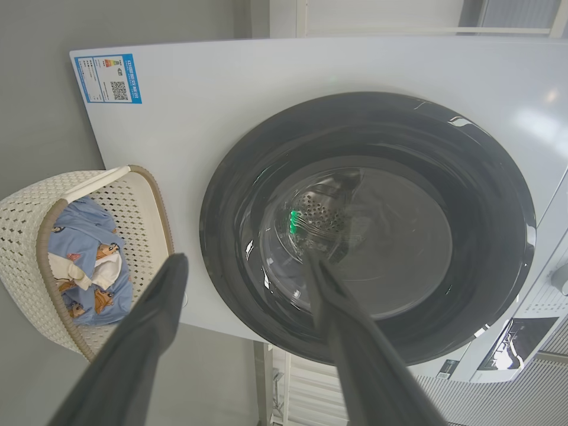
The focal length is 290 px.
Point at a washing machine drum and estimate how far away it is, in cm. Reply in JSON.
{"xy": [367, 179], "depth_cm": 42.9}
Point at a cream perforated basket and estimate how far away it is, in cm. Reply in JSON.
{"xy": [18, 223], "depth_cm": 32.3}
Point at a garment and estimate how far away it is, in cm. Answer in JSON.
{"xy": [86, 244], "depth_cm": 41.4}
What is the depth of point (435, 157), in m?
0.341
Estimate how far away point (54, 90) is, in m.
0.423
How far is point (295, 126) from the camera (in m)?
0.354
